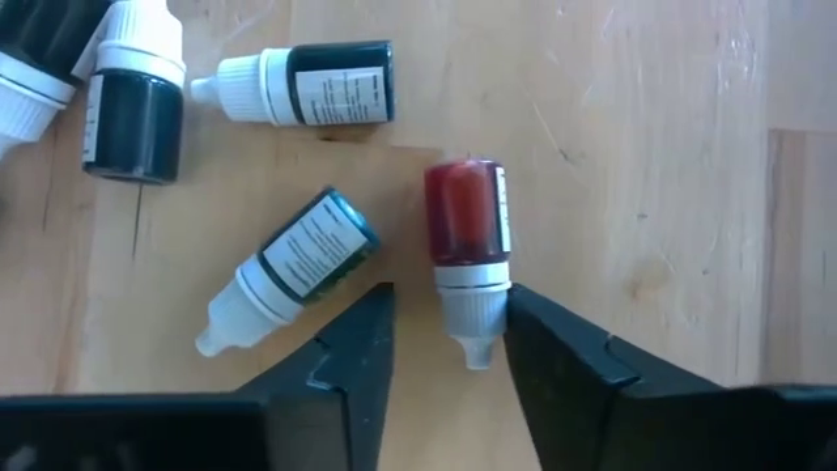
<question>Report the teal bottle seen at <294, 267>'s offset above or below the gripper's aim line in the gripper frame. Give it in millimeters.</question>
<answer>The teal bottle seen at <294, 267> is 17 millimeters up.</answer>
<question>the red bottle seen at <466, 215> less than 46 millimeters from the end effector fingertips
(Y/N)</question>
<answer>Y</answer>
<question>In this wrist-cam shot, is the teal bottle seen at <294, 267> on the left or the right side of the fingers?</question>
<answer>Easy: left.</answer>
